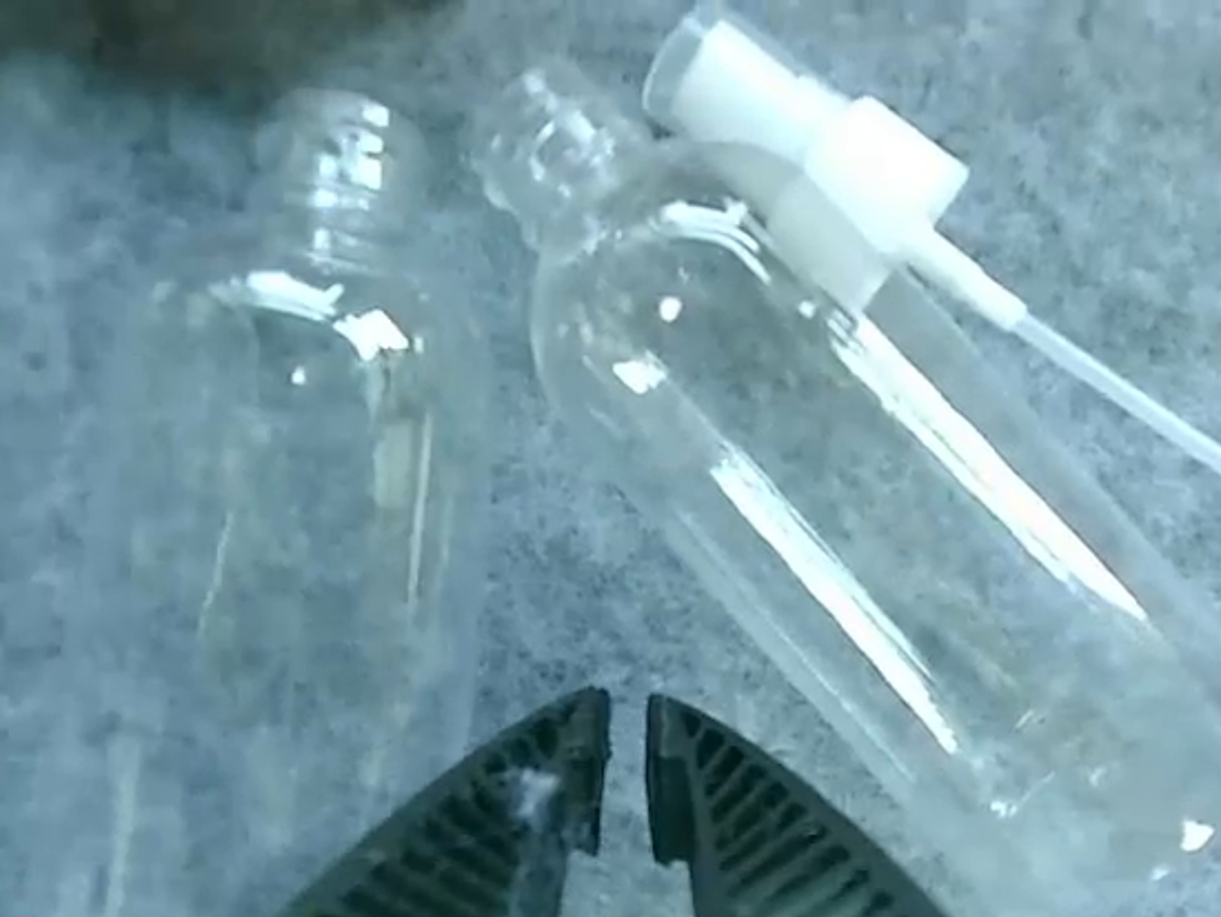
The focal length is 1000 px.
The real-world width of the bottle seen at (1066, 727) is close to 2.0 inches.
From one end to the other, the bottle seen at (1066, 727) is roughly 5.6 inches.
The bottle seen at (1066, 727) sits 5.5 inches from the camera.
